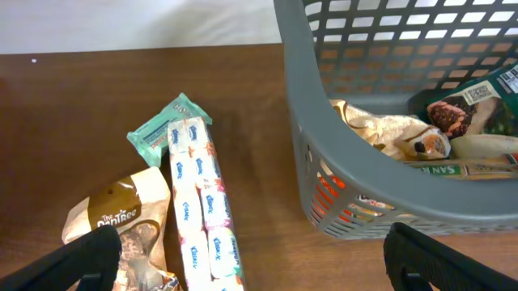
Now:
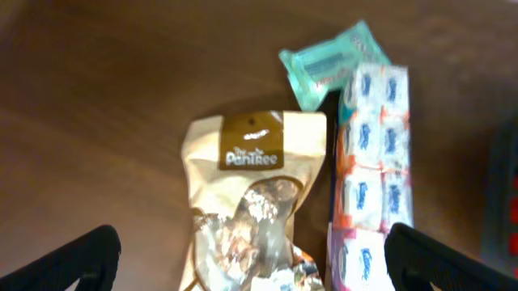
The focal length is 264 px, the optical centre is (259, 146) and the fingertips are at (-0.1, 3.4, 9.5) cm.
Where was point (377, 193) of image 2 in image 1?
[197, 205]
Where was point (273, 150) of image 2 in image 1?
[133, 206]
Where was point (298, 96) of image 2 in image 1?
[146, 160]
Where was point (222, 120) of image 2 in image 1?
[88, 199]
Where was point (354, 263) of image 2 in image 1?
[187, 259]
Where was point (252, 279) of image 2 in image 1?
out of view
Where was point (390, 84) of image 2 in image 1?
[191, 129]
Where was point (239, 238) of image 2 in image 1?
[118, 285]
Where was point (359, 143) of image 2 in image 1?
[176, 176]
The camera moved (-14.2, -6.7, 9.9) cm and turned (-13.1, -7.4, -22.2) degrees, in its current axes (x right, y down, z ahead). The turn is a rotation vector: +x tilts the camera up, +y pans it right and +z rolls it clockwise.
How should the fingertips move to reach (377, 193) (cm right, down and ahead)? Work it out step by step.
In image 1: (197, 205)
Lens distortion: small
Corrected for the turn = (197, 205) rotated by (13.1, 7.4, 22.2) degrees = (227, 124)
Disparity in x = 227 - 377 = -150 px
Pixels from centre = 227 - 259 = -32 px
Depth = (focal length * move right - pixels from centre * move ahead) / disparity = (264 * (-14.2) - (-32) * 9.9) / (-150) = (-3748.8 - (-316.8)) / (-150) = -3432 / (-150) = 22.9 cm
Right of the camera ~ 10.4 cm
Down from the camera ~ 4.1 cm
From the fingertips = (right, down, depth) - fingertips = (10.4, 4.1, 22.9) - (-0.1, 3.4, 9.5) = (10.5, 0.7, 13.4) cm
Between the fingers? no
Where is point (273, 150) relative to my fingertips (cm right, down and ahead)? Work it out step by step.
In image 1: (133, 206)
Lens distortion: small
Corrected for the turn = (133, 206) rotated by (13.1, 7.4, 22.2) degrees = (171, 102)
Disparity in x = 171 - 273 = -102 px
Pixels from centre = 171 - 259 = -88 px
Depth = (focal length * move right - pixels from centre * move ahead) / disparity = (264 * (-14.2) - (-88) * 9.9) / (-102) = (-3748.8 - (-871.2)) / (-102) = -2877.6 / (-102) = 28.2 cm
Right of the camera = (x - centre x) * depth / focal length = (273 - 259) * 28.2 / 264 = 1.5 cm
Down from the camera = (y - centre y) * depth / focal length = (150 - 146) * 28.2 / 264 = 0.4 cm
From the fingertips = (right, down, depth) - fingertips = (1.5, 0.4, 28.2) - (-0.1, 3.4, 9.5) = (1.6, -3.0, 18.7) cm
Between the fingers? no
